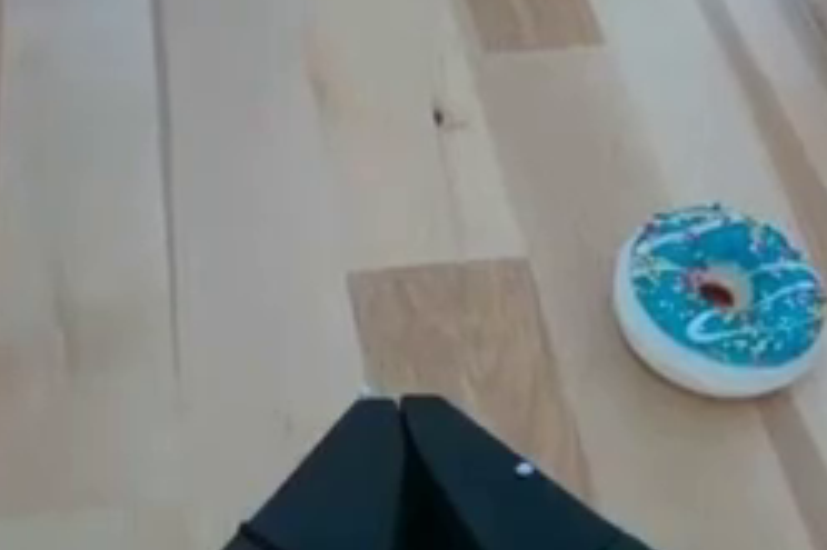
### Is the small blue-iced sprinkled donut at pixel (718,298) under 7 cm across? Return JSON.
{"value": true}

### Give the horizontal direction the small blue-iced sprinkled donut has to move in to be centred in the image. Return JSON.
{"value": "left"}

